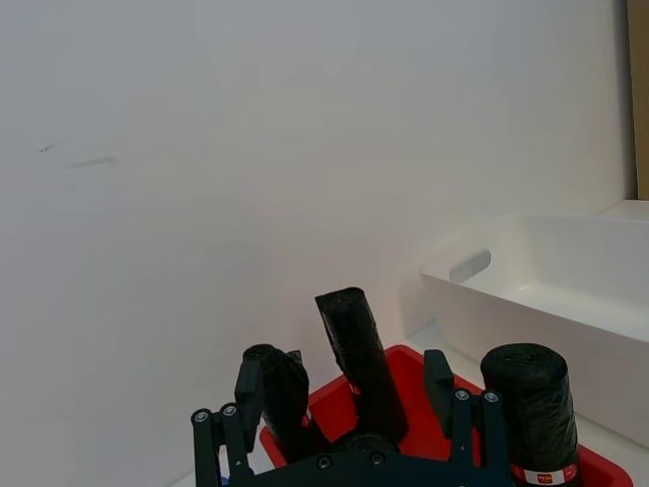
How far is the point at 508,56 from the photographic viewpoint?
0.573 m

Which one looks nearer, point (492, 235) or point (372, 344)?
point (372, 344)

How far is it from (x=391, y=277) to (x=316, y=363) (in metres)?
0.149

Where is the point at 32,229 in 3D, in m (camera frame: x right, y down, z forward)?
(-0.261, -0.007, 0.351)

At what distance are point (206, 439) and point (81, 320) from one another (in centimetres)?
29.8

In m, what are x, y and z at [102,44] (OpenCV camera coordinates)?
(-0.202, -0.176, 0.359)

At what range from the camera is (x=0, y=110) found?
33.2 cm

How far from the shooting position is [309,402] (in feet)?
1.294

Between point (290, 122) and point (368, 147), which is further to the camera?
point (368, 147)

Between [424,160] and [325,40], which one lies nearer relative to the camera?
[325,40]

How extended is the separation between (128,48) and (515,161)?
0.536 meters

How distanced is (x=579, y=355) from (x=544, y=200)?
0.386 m

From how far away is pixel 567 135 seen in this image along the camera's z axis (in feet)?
2.144

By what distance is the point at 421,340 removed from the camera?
55.2 cm

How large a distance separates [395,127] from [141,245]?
0.328 meters

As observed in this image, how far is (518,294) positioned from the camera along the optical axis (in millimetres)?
568

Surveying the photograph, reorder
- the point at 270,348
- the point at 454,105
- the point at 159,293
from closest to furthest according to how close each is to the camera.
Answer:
the point at 270,348 → the point at 159,293 → the point at 454,105

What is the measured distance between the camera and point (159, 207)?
39.7 cm

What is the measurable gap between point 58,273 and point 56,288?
0.014m

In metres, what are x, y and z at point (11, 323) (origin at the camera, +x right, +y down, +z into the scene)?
(-0.280, 0.076, 0.352)

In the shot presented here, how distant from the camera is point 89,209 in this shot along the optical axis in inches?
14.56

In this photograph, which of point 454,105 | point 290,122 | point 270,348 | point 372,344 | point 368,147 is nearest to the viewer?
point 270,348

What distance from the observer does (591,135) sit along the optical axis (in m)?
0.682
